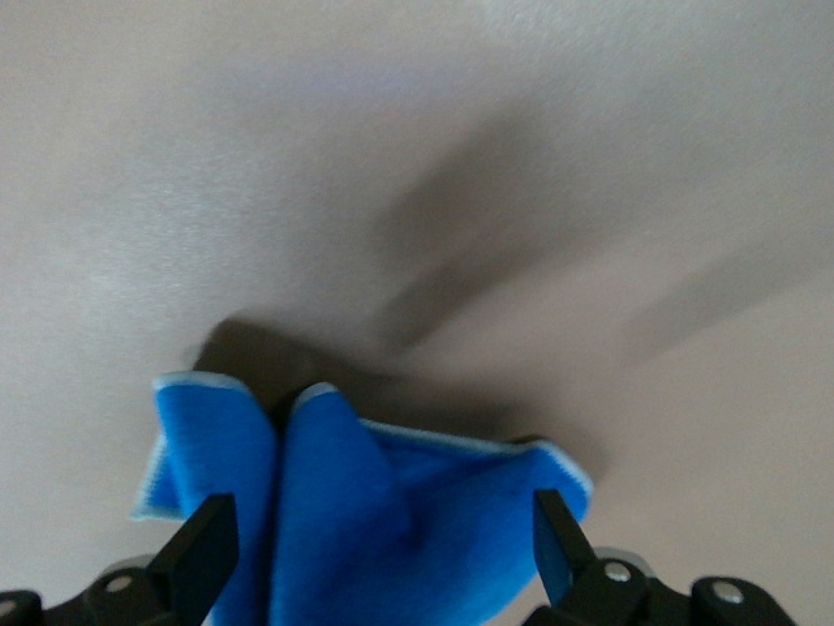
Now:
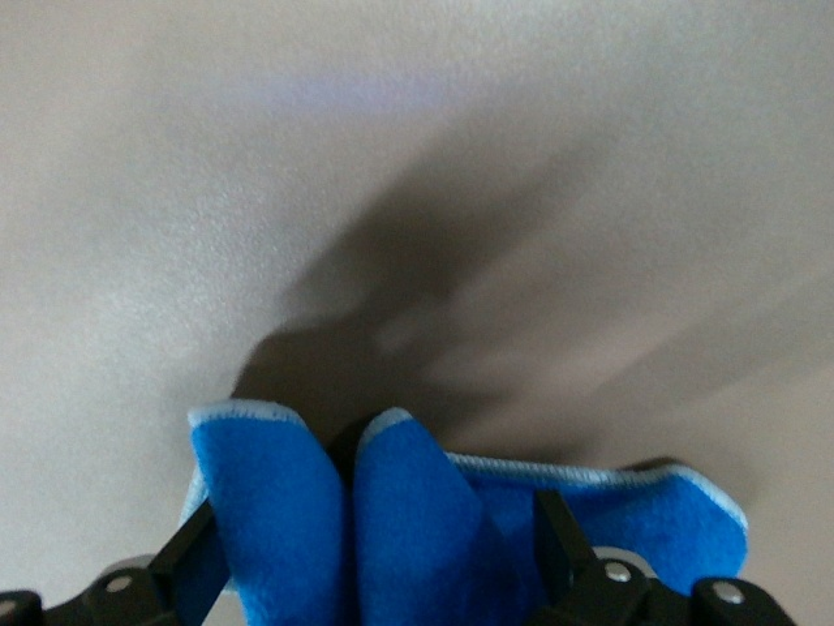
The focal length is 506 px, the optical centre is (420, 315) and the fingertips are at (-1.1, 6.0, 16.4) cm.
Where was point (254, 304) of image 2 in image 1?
[217, 293]
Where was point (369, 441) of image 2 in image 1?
[299, 407]
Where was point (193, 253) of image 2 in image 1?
[175, 246]
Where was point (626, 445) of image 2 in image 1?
[513, 422]
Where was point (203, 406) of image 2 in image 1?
[166, 374]
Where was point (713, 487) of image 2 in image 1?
[567, 457]
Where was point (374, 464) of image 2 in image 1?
[301, 425]
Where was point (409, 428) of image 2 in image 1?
[333, 398]
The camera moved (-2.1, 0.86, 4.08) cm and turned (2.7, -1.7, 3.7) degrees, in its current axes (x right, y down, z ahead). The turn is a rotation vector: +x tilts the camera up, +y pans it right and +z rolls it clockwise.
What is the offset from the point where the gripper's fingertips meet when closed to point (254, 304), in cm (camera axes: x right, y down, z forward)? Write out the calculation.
Match in image 1: (217, 293)
Lens distortion: small
Corrected for the turn = (217, 293) rotated by (-2.7, 1.7, -3.7) degrees = (234, 329)
Shift in y = 329 − 304 = 25 px
Pixels from centre = 329 − 315 = 14 px
Depth = (focal length × move down − pixels from centre × move ahead) / shift = (506 × 0.86 − 14 × 4.08) / 25 = (435.16 − 57.12) / 25 = 378.04 / 25 = 15.1 cm
Right of the camera = (x − centre x) × depth / focal length = (254 − 420) × 15.1 / 506 = -5.0 cm
Down from the camera = (y − centre y) × depth / focal length = (304 − 315) × 15.1 / 506 = -0.3 cm
Offset = (right, down, depth) − fingertips = (-5.0, -0.3, 15.1) − (-1.1, 6.0, 16.4) = (-3.9, -6.3, -1.3) cm
If I closed now, would that point be between the fingertips? no
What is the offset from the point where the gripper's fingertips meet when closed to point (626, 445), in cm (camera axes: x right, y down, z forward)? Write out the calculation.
Match in image 1: (513, 422)
Lens distortion: small
Corrected for the turn = (513, 422) rotated by (-2.7, 1.7, -3.7) degrees = (537, 441)
Shift in x = 537 − 626 = -89 px
Pixels from centre = 537 − 420 = 117 px
Depth = (focal length × move right − pixels from centre × move ahead) / shift = (506 × (-2.1) − 117 × 4.08) / (-89) = (-1062.6 − 477.36) / (-89) = -1539.96 / (-89) = 17.3 cm
Right of the camera = (x − centre x) × depth / focal length = (626 − 420) × 17.3 / 506 = 7.0 cm
Down from the camera = (y − centre y) × depth / focal length = (445 − 315) × 17.3 / 506 = 4.4 cm
Offset = (right, down, depth) − fingertips = (7.0, 4.4, 17.3) − (-1.1, 6.0, 16.4) = (8.1, -1.6, 0.9) cm
If I closed now, would that point be between the fingertips? no
